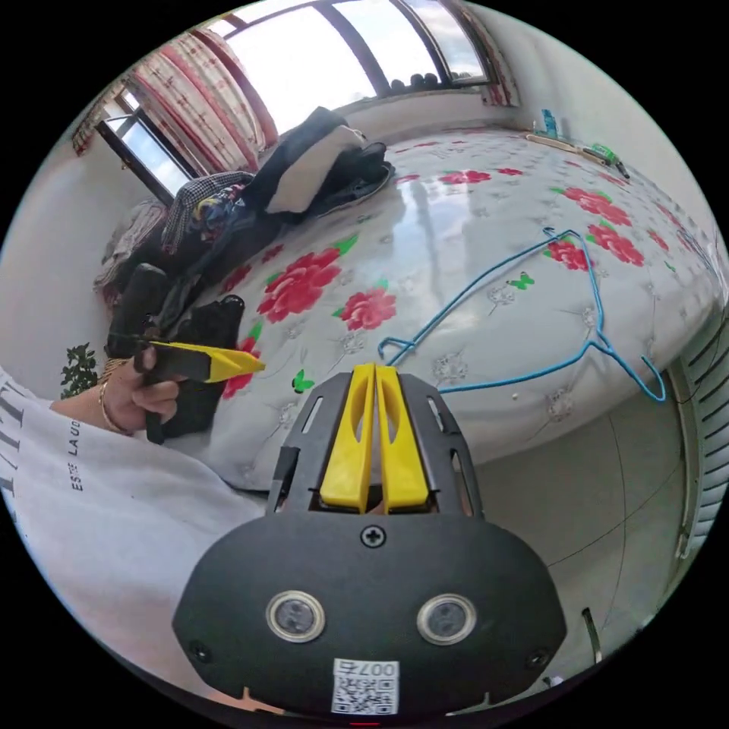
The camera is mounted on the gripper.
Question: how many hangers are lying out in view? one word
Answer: One

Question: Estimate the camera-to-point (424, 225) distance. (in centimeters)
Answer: 38.0 centimeters

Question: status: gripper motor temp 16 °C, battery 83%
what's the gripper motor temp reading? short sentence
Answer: The gripper motor temp is 16 °C.

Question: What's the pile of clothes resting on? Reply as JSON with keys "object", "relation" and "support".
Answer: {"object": "pile of clothes", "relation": "on", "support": "flower-patterned cover"}

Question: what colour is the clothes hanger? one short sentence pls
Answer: The clothes hanger is blue.

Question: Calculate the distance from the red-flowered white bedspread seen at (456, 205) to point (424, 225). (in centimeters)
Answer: 12.0 centimeters

